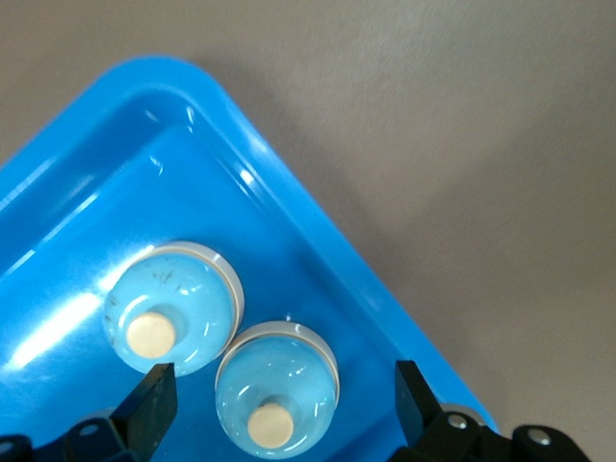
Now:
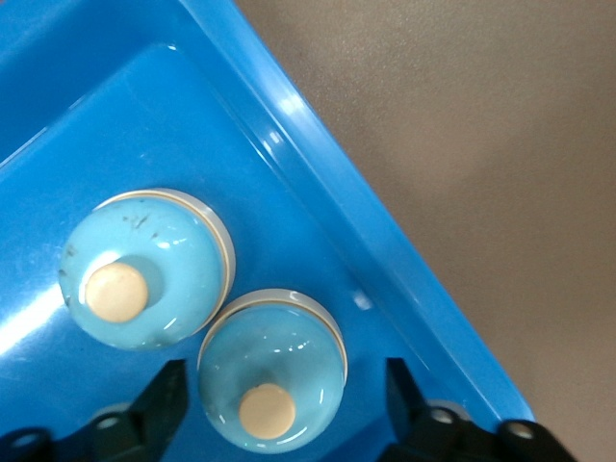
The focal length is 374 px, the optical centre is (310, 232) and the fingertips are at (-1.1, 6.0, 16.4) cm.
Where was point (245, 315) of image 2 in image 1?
[253, 345]
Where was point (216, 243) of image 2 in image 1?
[225, 285]
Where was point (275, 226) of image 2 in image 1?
[274, 267]
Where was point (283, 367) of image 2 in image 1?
[283, 389]
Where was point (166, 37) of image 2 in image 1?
[179, 121]
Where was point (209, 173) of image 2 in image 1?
[217, 226]
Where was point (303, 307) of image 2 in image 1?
[300, 338]
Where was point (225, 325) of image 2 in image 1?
[237, 354]
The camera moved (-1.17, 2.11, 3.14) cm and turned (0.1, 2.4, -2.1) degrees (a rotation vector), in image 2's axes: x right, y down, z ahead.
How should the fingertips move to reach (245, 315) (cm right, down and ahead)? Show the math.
Match in image 1: (253, 345)
Lens distortion: small
Corrected for the turn = (253, 345) rotated by (-0.1, -2.4, 2.1) degrees = (233, 344)
Parallax in y = 344 - 315 = 29 px
Pixels from centre = 344 - 232 = 112 px
Depth = (focal length * move down - pixels from centre * move ahead) / parallax = (374 * 2.11 - 112 * 3.14) / 29 = (789.14 - 351.68) / 29 = 437.46 / 29 = 15.1 cm
Right of the camera = (x - centre x) * depth / focal length = (245 - 310) * 15.1 / 374 = -2.6 cm
Down from the camera = (y - centre y) * depth / focal length = (315 - 232) * 15.1 / 374 = 3.4 cm
Offset = (right, down, depth) - fingertips = (-2.6, 3.4, 15.1) - (-1.1, 6.0, 16.4) = (-1.5, -2.6, -1.3) cm
Between the fingers? no
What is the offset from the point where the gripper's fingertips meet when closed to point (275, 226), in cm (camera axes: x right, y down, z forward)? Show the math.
Match in image 1: (274, 267)
Lens distortion: small
Corrected for the turn = (274, 267) rotated by (-0.1, -2.4, 2.1) degrees = (257, 266)
Parallax in y = 266 - 226 = 40 px
Pixels from centre = 266 - 232 = 34 px
Depth = (focal length * move down - pixels from centre * move ahead) / parallax = (374 * 2.11 - 34 * 3.14) / 40 = (789.14 - 106.76) / 40 = 682.38 / 40 = 17.1 cm
Right of the camera = (x - centre x) * depth / focal length = (275 - 310) * 17.1 / 374 = -1.6 cm
Down from the camera = (y - centre y) * depth / focal length = (226 - 232) * 17.1 / 374 = -0.3 cm
Offset = (right, down, depth) - fingertips = (-1.6, -0.3, 17.1) - (-1.1, 6.0, 16.4) = (-0.5, -6.3, 0.7) cm
Between the fingers? no
